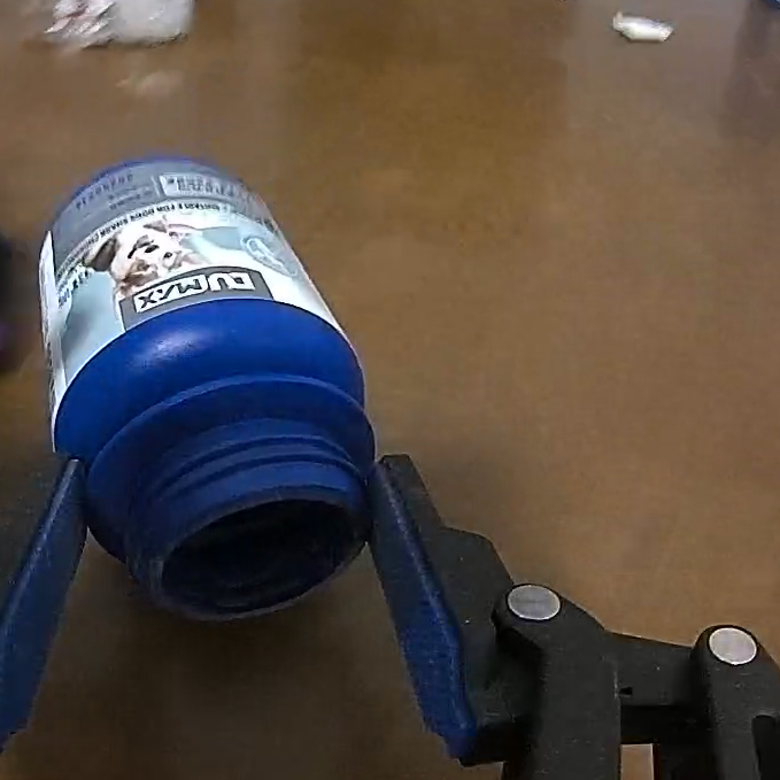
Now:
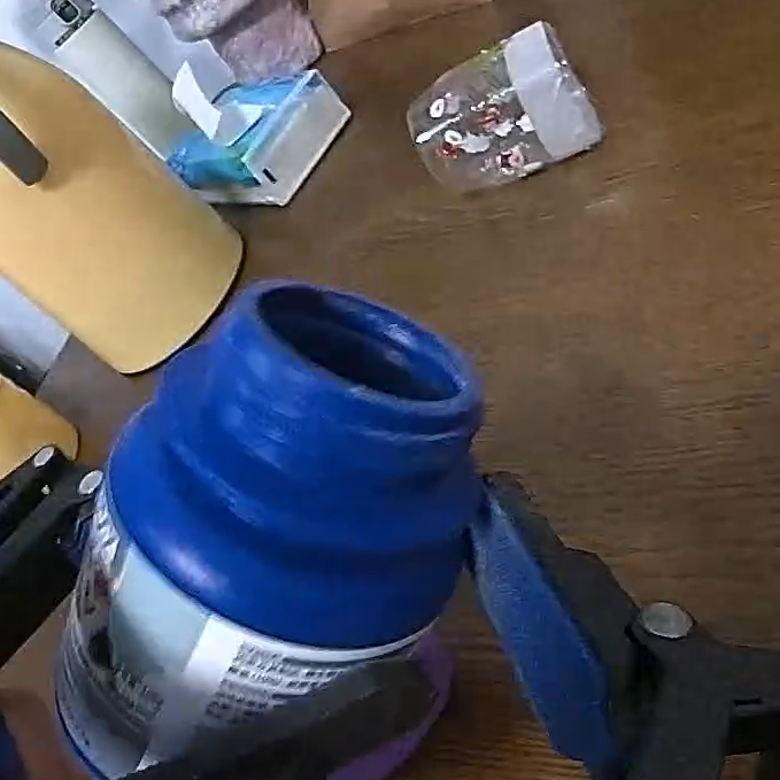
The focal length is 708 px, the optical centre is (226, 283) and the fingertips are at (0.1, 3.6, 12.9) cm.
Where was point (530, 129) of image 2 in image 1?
[113, 0]
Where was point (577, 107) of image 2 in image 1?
out of view
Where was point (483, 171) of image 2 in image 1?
[56, 28]
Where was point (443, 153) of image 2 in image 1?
out of view
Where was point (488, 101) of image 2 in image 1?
out of view
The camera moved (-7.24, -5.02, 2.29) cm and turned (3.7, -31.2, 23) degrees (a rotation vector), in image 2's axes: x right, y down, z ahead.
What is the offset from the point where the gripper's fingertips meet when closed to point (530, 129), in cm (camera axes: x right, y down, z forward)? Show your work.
Match in image 1: (113, 0)
Lens distortion: too large to triangulate
Estimated depth ≈ 31.8 cm
Right of the camera ≈ 14.8 cm
Down from the camera ≈ -7.6 cm
Offset = (right, down, depth) − fingertips = (14.8, -7.6, 31.8) − (0.1, 3.6, 12.9) = (14.7, -11.2, 18.9) cm
Between the fingers? no
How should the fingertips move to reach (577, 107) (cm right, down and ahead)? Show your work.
Match in image 1: out of view, so can't triangulate
Estimated depth ≈ 30.3 cm
Right of the camera ≈ 16.9 cm
Down from the camera ≈ -8.5 cm
Offset = (right, down, depth) − fingertips = (16.9, -8.5, 30.3) − (0.1, 3.6, 12.9) = (16.8, -12.1, 17.4) cm
Between the fingers? no
